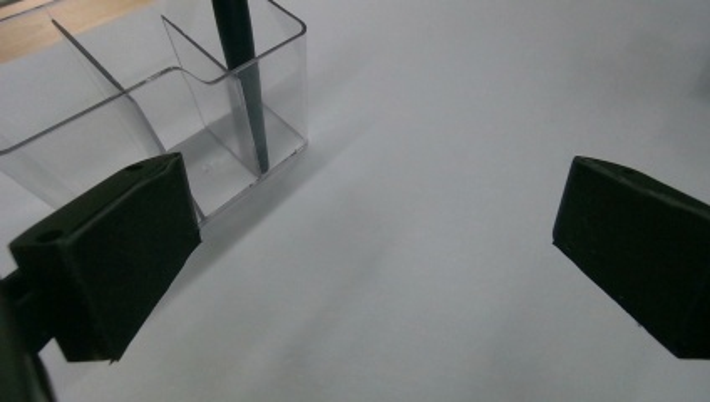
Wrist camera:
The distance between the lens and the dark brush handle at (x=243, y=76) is 16 centimeters.
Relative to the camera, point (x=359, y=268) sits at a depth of 20 centimeters.
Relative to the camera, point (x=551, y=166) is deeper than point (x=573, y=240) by 17 centimeters.
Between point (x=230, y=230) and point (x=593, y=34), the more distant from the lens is point (x=593, y=34).
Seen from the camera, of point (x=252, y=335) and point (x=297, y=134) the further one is point (x=297, y=134).
